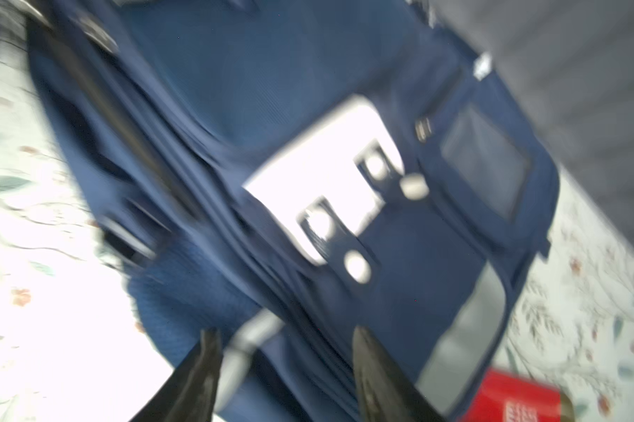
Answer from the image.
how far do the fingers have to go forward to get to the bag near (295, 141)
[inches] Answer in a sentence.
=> Only counting the approach direction, the bag near (295, 141) is forward of the fingertip plane by 3.7 in.
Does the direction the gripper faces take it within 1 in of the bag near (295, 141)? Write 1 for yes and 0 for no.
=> 0
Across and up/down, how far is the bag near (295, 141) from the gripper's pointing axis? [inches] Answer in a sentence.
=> In the gripper's frame, pointing the fingers straight at the bag near (295, 141) calls for a shift of 0.2 in right and 2.1 in up.
